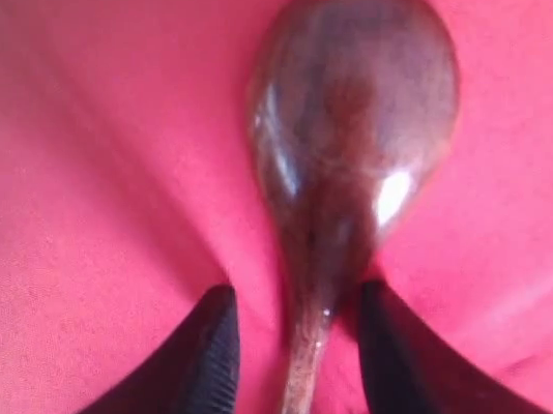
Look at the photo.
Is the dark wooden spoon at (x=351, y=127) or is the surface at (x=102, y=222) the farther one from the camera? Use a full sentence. Seen from the camera, of the dark wooden spoon at (x=351, y=127) and the surface at (x=102, y=222) the further one is the surface at (x=102, y=222).
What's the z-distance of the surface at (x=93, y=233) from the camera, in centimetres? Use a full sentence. The z-distance from the camera to the surface at (x=93, y=233) is 12.6 cm.
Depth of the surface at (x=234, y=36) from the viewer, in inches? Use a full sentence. The z-distance from the camera to the surface at (x=234, y=36) is 3.9 in.
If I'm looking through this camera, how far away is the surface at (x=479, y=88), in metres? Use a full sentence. The range from the camera to the surface at (x=479, y=88) is 0.096 m.
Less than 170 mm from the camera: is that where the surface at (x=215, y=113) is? yep
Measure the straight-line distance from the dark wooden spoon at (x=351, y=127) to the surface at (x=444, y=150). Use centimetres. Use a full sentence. Measured point to point, the dark wooden spoon at (x=351, y=127) and the surface at (x=444, y=150) are 1.9 cm apart.
